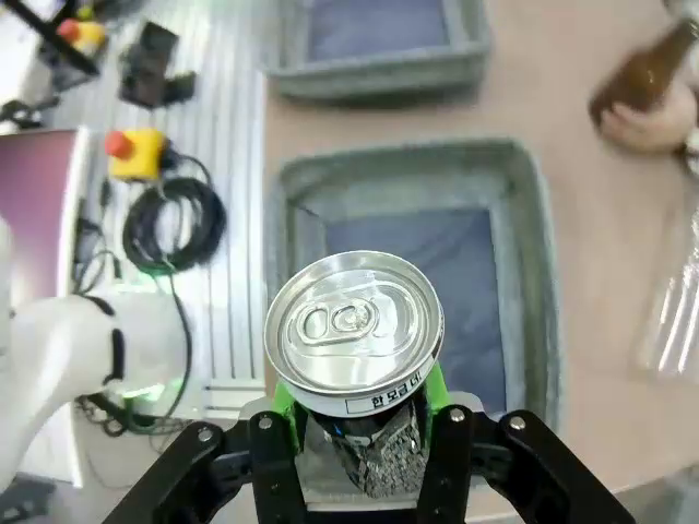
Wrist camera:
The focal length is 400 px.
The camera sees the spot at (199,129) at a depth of 56.9cm.
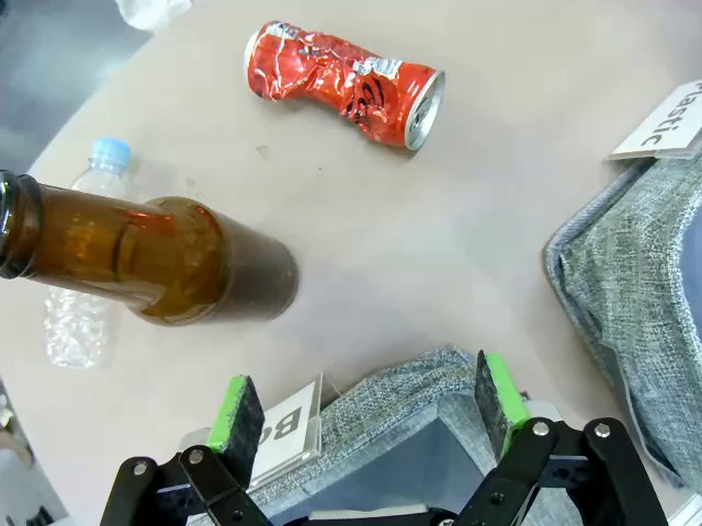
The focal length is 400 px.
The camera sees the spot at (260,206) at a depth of 26.0cm.
